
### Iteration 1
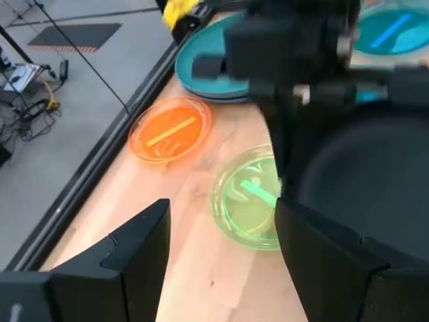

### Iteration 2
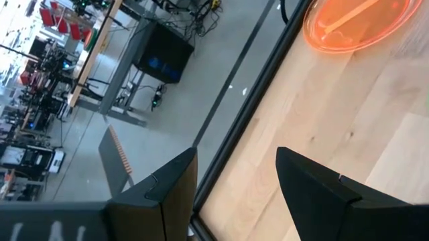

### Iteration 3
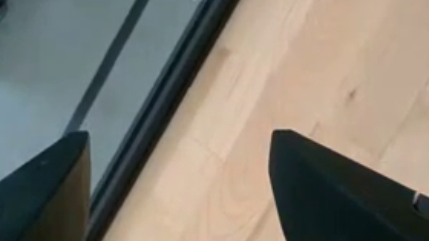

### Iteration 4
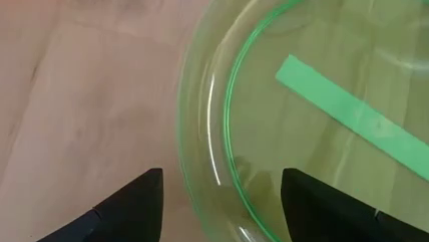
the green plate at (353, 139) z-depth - 0.13 meters
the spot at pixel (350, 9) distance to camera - 0.14 meters
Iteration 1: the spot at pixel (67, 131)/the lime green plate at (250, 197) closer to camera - The lime green plate at (250, 197)
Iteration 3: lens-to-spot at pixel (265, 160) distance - 0.36 meters
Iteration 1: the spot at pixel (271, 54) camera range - 0.16 meters
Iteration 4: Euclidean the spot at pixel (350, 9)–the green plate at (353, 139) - 0.05 meters
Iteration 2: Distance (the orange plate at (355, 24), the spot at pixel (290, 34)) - 0.10 meters
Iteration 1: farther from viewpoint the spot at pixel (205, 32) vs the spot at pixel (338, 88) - The spot at pixel (205, 32)
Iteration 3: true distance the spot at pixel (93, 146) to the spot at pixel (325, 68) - 1.46 meters
